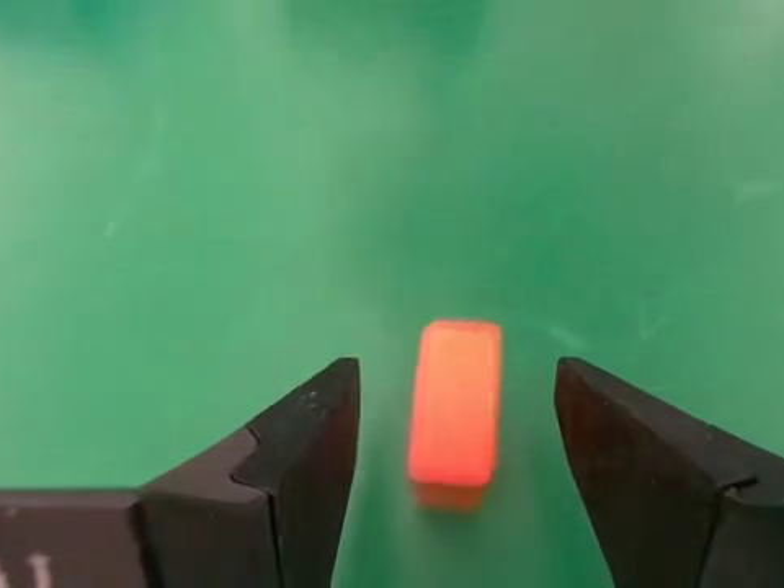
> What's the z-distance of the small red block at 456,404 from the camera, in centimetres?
Looks like 10.4 cm.
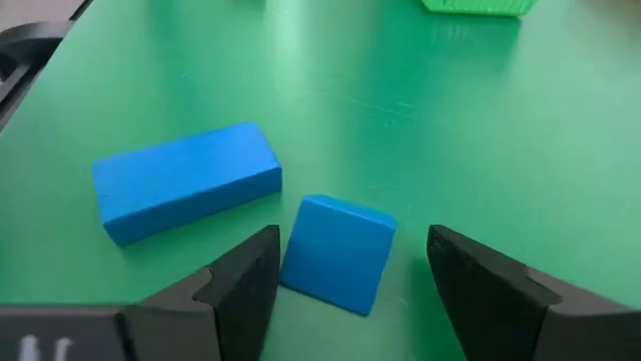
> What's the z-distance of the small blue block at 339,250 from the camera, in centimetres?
Looks like 10.1 cm.
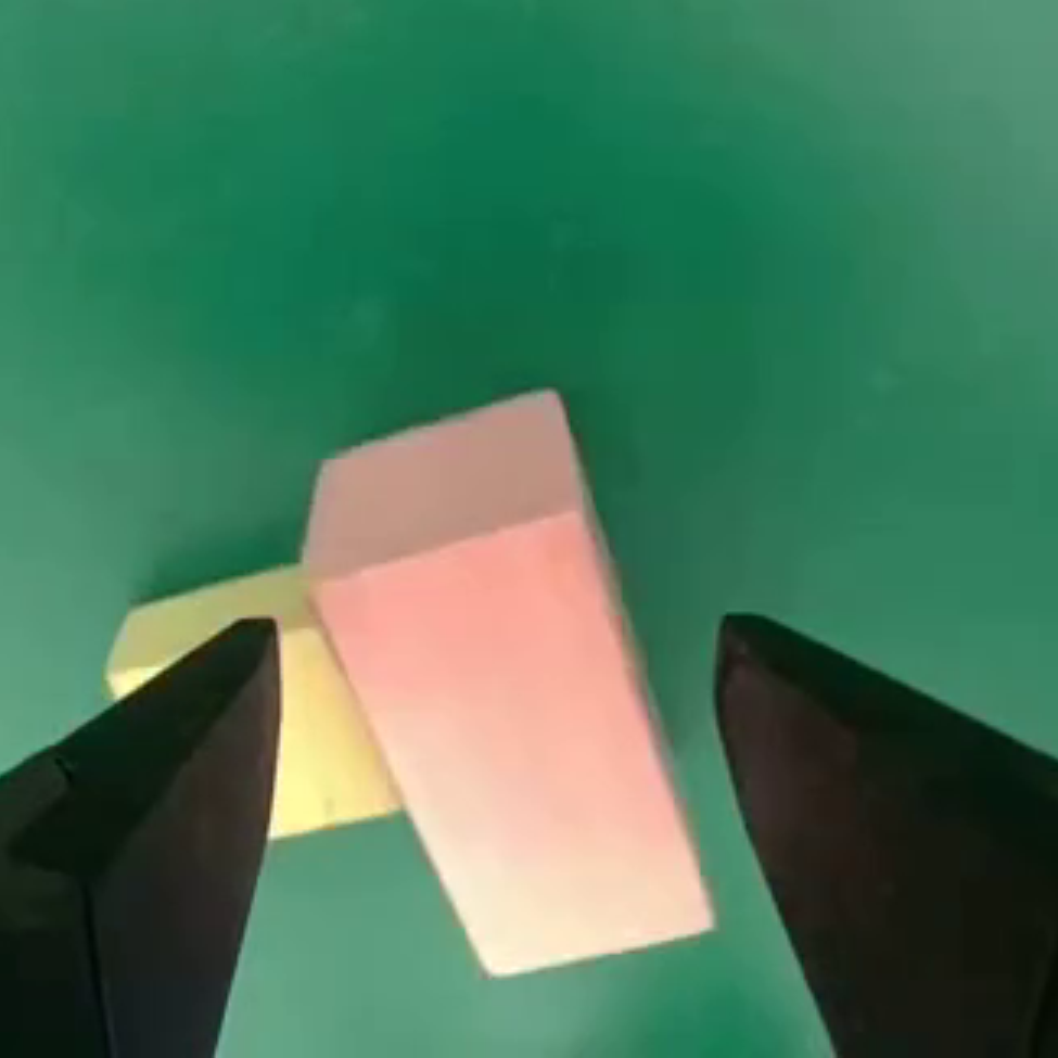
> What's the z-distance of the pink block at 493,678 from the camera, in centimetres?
Looks like 10.5 cm.
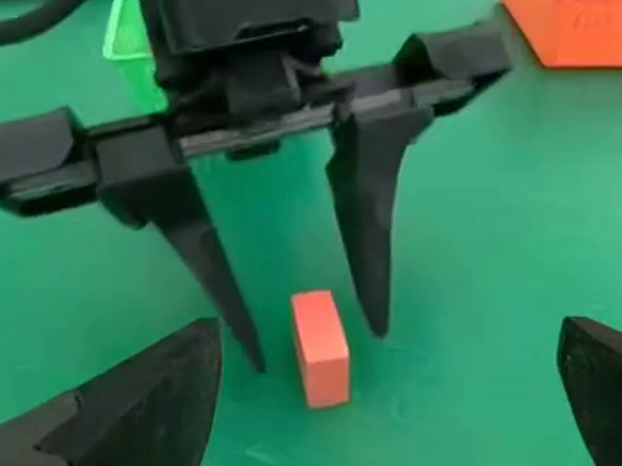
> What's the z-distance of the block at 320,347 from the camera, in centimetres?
Looks like 19.4 cm.
